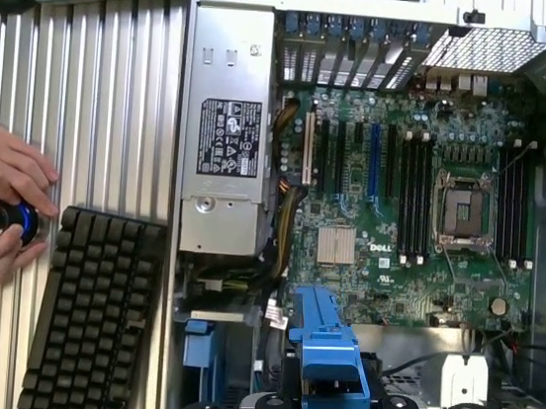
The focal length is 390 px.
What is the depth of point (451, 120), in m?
0.48
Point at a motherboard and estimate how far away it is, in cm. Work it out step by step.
Pixel: (413, 220)
Edges: (403, 325), (409, 88)
Size in pixels = √((409 − 403)² + (325 − 88)²) = 237 px
Physical size ≈ 29.3 cm
Depth = focal length × physical size / size in pixels = 390 × 29.3 / 237 = 48.2 cm
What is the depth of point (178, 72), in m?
0.49
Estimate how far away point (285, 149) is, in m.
0.47
